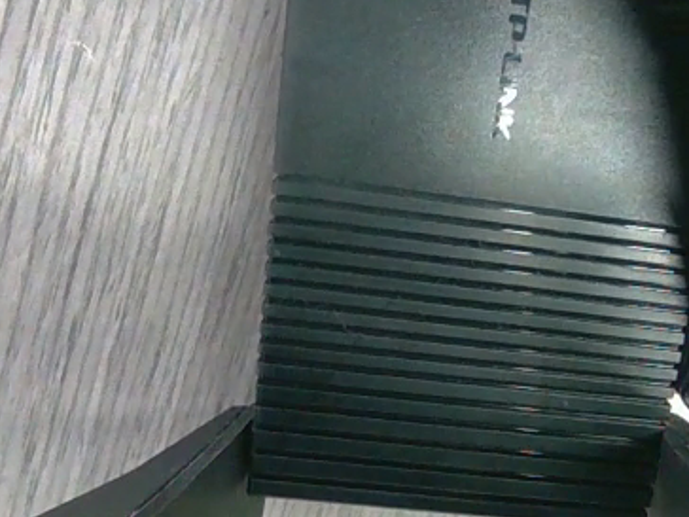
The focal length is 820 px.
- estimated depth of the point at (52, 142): 0.143 metres.
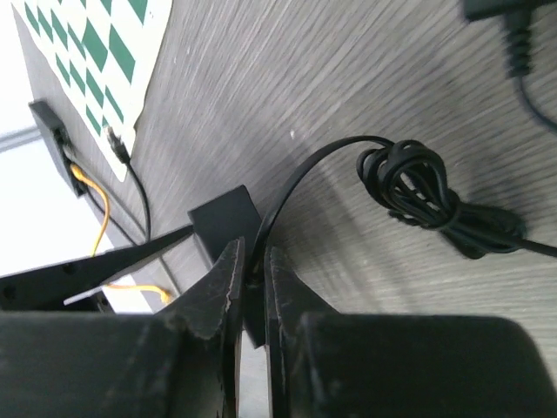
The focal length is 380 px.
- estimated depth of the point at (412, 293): 0.176 metres.
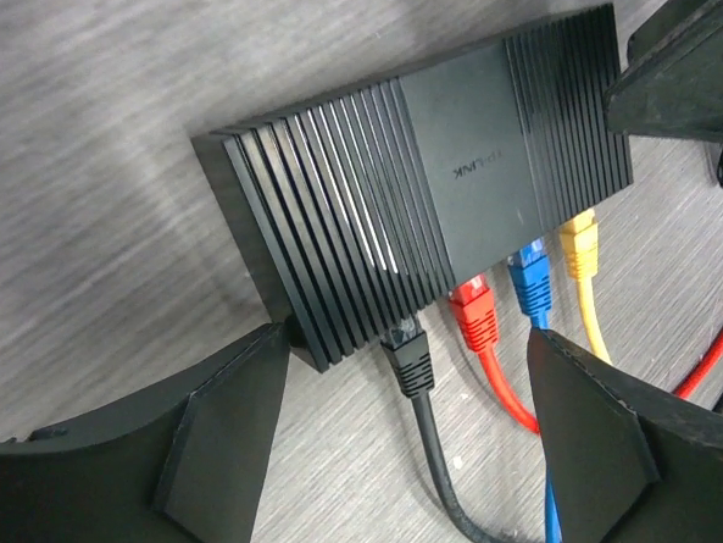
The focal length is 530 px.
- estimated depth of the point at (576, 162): 0.173 metres.
